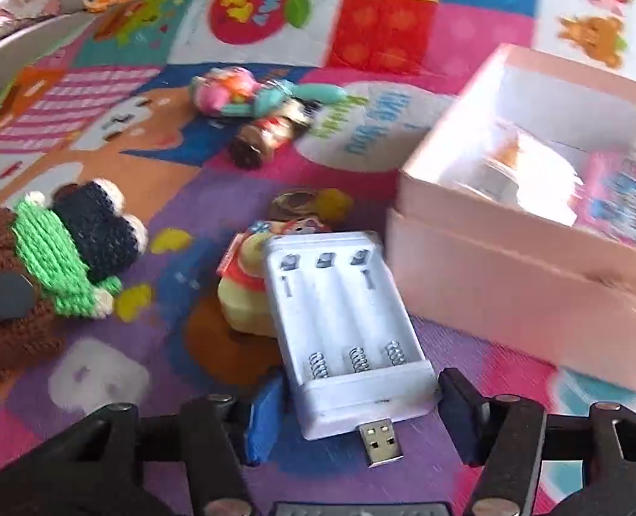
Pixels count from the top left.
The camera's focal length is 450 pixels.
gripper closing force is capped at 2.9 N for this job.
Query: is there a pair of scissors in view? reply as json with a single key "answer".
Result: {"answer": "no"}
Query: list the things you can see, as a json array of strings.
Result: ["white battery holder with usb plug", "open pink box", "knitted toy", "small colorful figures", "colorful cartoon-print cloth", "black gripper jaws"]
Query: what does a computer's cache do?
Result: it keeps recently or often used data close at hand so it can be fetched faster.
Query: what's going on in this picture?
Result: a gripper is positioned around a white battery holder with a usb plug, on a colorful cartoon-print cloth with small toys and an open pink box nearby.
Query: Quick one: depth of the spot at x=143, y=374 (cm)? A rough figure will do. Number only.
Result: 18
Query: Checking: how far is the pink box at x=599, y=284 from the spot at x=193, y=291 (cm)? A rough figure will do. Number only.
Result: 18
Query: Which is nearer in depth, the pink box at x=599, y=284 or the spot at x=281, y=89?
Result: pink box at x=599, y=284
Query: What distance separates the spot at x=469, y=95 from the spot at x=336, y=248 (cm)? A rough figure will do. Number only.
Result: 12
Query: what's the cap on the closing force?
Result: 2.9 N
